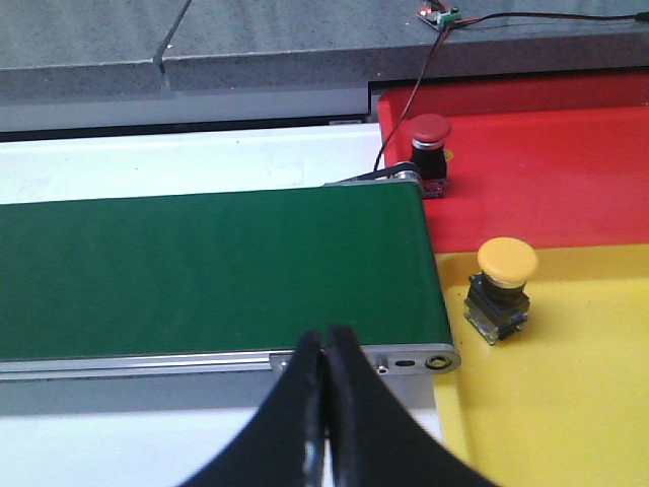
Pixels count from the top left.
At what distance from the camera does the spot at 223,83 appear?
(1) 0.261 m
(2) 0.543 m
(3) 1.131 m
Answer: (2) 0.543 m
What's the range from the camera to the spot at 618,248?
(1) 0.657 m
(2) 0.384 m
Answer: (2) 0.384 m
Is the spot at 259,463 nearer the camera than the spot at 239,84, or is it the reverse?
(1) the spot at 259,463
(2) the spot at 239,84
Answer: (1) the spot at 259,463
How much distance lies between the spot at 214,349 and the spot at 419,256, point to point?
(1) 0.062 m
(2) 0.040 m
(3) 0.096 m
(4) 0.149 m
Answer: (4) 0.149 m
I'd like to know the distance between the spot at 223,83 and the spot at 618,248.
(1) 0.844 m
(2) 0.196 m
(3) 0.407 m
Answer: (3) 0.407 m
The spot at 214,349 — depth?
(1) 0.636 m
(2) 0.305 m
(3) 0.146 m
Answer: (2) 0.305 m
